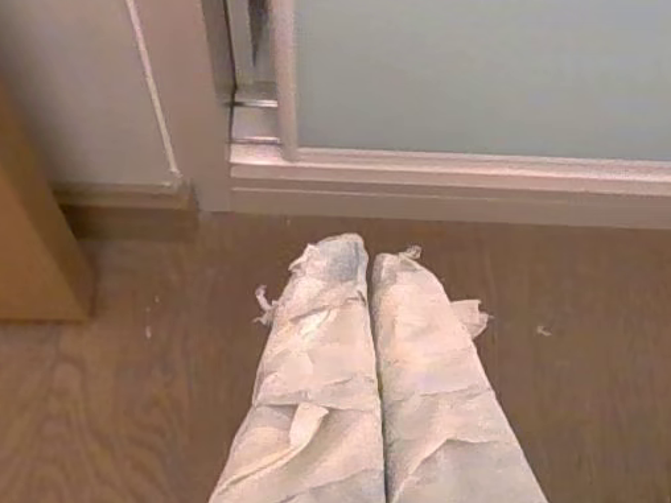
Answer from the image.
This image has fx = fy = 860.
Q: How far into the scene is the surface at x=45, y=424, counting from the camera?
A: About 74 centimeters
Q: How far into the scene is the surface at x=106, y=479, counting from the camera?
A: About 72 centimeters
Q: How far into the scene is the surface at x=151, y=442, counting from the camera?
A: About 74 centimeters
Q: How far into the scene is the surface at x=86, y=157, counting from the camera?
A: About 75 centimeters
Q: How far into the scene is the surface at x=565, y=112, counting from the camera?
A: About 75 centimeters
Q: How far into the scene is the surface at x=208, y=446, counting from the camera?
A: About 73 centimeters
